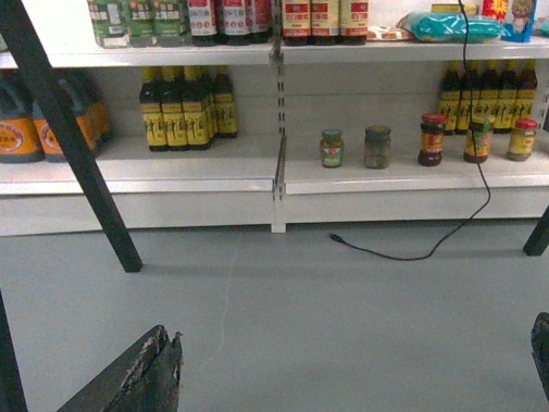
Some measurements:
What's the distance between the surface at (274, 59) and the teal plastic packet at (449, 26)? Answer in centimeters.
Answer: Roughly 42.3 centimeters in a straight line.
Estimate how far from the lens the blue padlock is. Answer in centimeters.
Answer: I don't see any blue padlock in this image.
